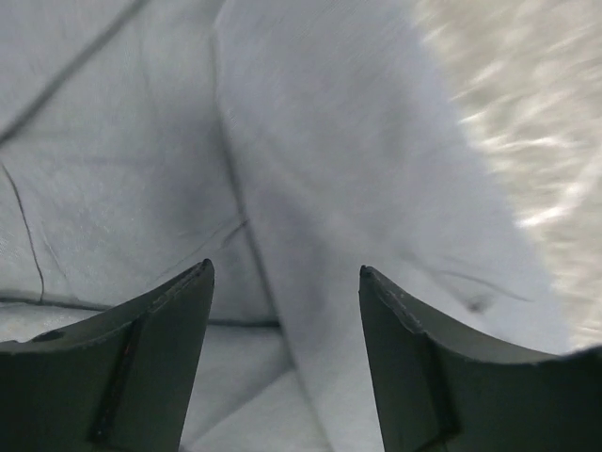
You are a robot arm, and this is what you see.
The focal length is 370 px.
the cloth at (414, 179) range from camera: 21.4 cm
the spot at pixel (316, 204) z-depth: 19.8 cm
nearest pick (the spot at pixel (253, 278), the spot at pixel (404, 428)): The spot at pixel (404, 428)
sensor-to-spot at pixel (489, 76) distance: 20.9 cm
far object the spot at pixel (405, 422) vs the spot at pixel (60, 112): The spot at pixel (60, 112)
